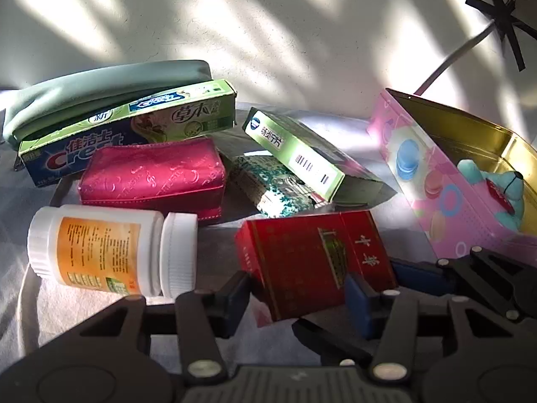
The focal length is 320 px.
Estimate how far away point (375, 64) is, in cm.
42.4
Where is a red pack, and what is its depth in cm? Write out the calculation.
Position in the image: (299, 258)
Edges: (301, 216), (328, 307)
Apparent size = sqrt((328 - 301)^2 + (307 - 216)^2) = 95 px
True size ≈ 4.9 cm
Distance from the camera = focal length * true size / apparent size = 320 * 4.9 / 95 = 16.5 cm
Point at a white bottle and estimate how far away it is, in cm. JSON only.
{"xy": [123, 251], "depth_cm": 14.4}
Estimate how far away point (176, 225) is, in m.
0.16
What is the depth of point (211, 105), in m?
0.26
